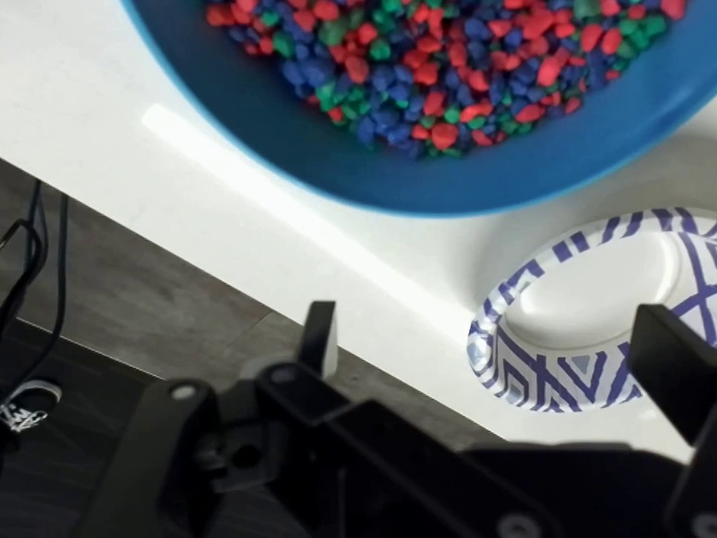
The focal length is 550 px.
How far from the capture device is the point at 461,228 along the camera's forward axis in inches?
10.59

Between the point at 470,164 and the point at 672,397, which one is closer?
the point at 672,397

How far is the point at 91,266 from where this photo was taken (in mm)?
1395

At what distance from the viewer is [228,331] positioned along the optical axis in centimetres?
160.1

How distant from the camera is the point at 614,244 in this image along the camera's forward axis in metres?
0.282

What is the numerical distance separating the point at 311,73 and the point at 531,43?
0.232 ft

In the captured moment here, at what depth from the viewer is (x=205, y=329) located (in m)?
1.583

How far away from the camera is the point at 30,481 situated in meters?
2.018

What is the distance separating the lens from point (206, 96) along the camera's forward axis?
0.481ft

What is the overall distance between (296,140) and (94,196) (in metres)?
0.120

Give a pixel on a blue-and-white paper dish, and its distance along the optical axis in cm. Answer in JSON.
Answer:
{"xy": [591, 373], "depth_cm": 32.9}

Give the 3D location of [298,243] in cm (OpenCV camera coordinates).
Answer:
(-2.9, -1.3, 26.7)

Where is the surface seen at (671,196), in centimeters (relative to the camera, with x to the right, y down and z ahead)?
(15.6, -3.6, 26.6)

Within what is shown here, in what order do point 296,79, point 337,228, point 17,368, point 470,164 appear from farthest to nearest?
point 17,368
point 337,228
point 470,164
point 296,79

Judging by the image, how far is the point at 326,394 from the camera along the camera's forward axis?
10.8 cm

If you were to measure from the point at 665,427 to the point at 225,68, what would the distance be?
42.9 cm

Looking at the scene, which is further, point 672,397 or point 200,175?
point 200,175

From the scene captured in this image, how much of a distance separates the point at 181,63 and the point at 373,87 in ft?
0.185
